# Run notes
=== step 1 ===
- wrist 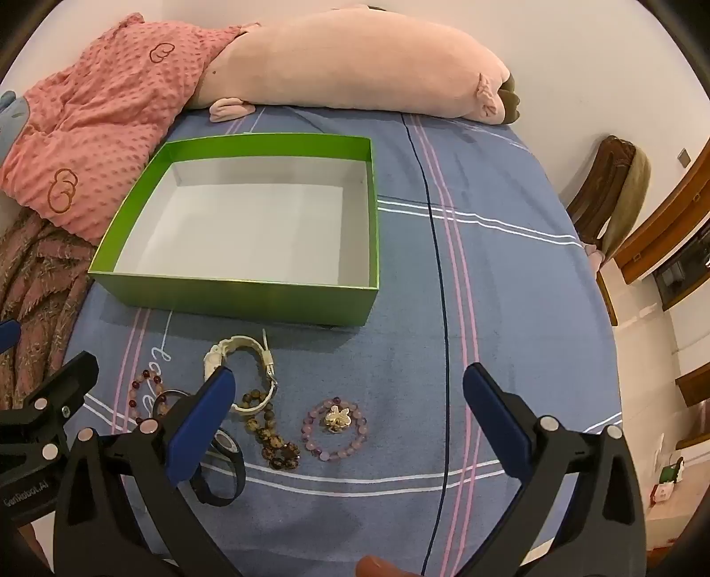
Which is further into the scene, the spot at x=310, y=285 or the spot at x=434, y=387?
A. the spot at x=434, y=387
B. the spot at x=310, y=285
A.
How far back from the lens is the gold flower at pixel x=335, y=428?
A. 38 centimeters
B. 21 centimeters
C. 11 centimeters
B.
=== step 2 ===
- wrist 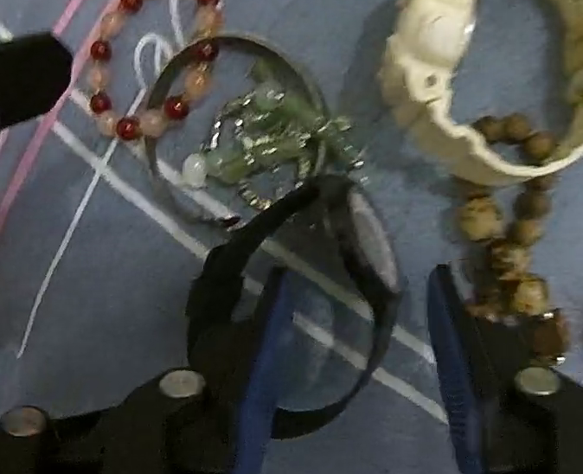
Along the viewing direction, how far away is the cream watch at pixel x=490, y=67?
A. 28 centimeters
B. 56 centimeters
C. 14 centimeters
C.
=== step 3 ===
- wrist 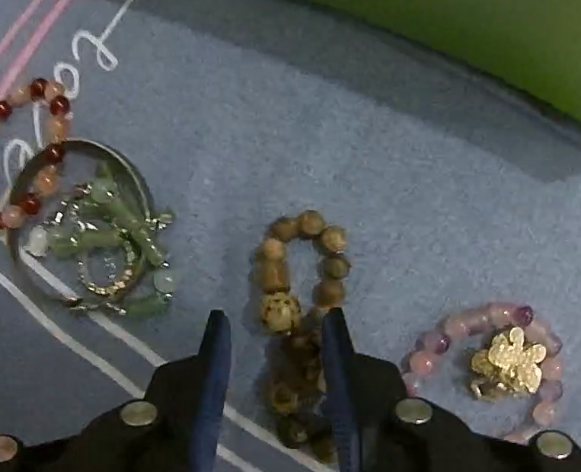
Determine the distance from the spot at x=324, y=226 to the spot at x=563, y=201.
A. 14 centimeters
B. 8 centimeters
B.
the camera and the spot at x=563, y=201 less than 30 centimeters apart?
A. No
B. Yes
B.
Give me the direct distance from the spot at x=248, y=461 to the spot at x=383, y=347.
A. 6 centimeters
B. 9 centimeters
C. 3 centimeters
A.
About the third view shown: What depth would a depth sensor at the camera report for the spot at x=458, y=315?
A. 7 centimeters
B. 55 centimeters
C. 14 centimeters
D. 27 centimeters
C.
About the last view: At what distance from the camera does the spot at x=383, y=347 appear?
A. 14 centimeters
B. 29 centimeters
A.
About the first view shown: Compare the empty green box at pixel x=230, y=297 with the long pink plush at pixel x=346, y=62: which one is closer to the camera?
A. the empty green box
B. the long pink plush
A.
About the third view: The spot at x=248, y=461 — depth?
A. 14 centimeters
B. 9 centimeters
A.
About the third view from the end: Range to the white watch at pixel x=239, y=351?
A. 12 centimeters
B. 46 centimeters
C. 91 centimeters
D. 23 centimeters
D.
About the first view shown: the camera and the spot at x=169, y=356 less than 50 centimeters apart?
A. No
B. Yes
B.
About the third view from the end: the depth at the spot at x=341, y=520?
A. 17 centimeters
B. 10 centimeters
A.
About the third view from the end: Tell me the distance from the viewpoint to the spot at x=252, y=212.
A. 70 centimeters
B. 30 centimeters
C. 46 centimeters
B.
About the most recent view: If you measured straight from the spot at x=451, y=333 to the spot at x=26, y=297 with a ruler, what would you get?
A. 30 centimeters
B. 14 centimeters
B.
